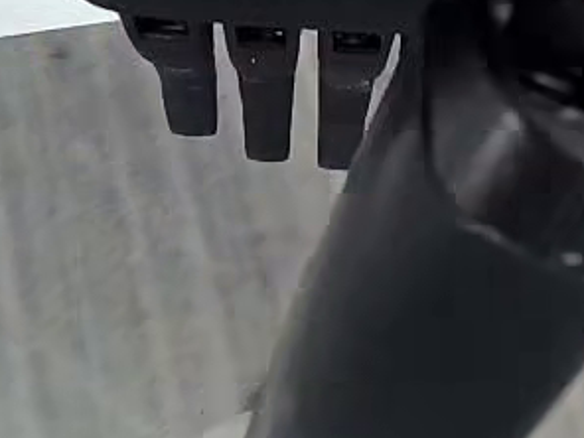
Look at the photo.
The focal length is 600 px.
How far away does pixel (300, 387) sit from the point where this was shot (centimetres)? 8 cm
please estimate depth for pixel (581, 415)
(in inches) 25 in
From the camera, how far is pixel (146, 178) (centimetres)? 71 cm
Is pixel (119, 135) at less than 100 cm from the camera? yes
